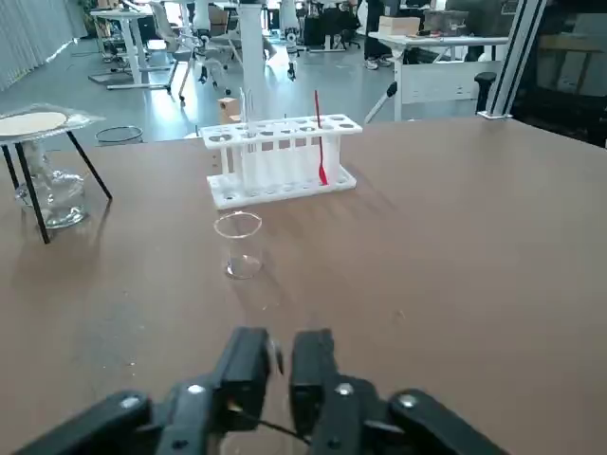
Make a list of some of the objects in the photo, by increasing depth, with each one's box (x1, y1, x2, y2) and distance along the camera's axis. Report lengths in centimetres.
- clear glass beaker: [214, 211, 262, 279]; 39.6 cm
- black tripod stand: [2, 131, 113, 244]; 39.8 cm
- clear glass flask: [15, 140, 86, 229]; 45.5 cm
- white test tube rack: [200, 115, 362, 209]; 52.0 cm
- cardboard box: [218, 98, 240, 124]; 236.6 cm
- cardboard box: [378, 16, 420, 36]; 239.4 cm
- white desk: [369, 32, 508, 121]; 256.8 cm
- white desk: [90, 9, 170, 90]; 380.3 cm
- office chair: [338, 2, 360, 49]; 635.0 cm

